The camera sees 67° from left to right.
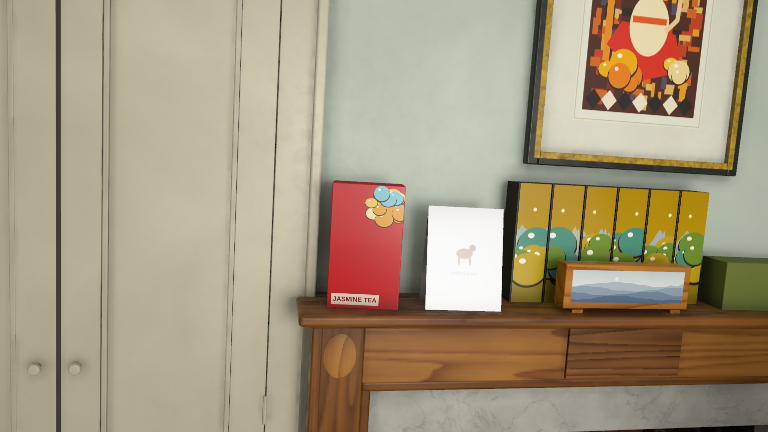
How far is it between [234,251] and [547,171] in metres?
0.683

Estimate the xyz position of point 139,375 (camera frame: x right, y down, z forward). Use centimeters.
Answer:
(-48.2, 31.4, 115.4)

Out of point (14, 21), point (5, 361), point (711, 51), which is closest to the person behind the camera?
point (14, 21)

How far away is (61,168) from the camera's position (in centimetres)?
107.3

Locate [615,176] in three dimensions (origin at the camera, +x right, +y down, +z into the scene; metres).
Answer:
(0.517, -0.088, 1.308)

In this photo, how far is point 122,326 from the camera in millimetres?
1136

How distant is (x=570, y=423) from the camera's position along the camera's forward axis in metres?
1.314

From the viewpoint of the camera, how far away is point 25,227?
3.521 feet

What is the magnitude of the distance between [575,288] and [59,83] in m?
1.052

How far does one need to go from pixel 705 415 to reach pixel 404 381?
0.756 m

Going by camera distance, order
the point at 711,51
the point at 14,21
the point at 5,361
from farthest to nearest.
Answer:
the point at 711,51
the point at 5,361
the point at 14,21

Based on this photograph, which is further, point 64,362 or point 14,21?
point 64,362

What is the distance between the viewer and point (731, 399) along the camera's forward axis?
1.388 metres

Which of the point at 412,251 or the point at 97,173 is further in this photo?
the point at 412,251

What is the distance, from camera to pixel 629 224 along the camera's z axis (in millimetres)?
1251

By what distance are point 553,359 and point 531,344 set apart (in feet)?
0.205

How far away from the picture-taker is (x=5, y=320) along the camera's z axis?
1.096 metres

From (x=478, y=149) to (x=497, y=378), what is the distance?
18.95 inches

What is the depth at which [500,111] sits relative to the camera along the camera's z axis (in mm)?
1240

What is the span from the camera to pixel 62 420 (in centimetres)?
112.6

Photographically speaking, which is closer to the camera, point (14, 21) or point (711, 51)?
point (14, 21)

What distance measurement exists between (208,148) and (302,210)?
216 millimetres

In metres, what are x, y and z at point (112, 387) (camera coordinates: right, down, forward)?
(-0.532, 0.336, 1.147)
